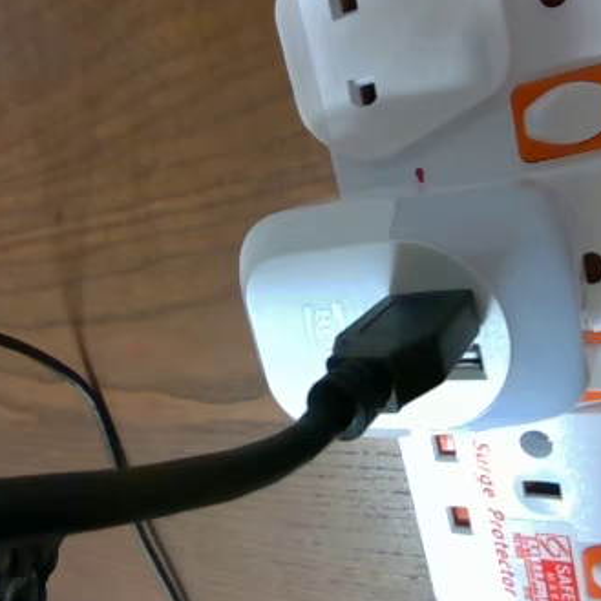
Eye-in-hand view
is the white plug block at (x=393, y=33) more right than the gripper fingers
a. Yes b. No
a
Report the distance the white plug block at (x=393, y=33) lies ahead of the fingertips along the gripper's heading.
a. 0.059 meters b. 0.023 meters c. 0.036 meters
a
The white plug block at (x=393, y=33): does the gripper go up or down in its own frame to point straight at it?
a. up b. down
a
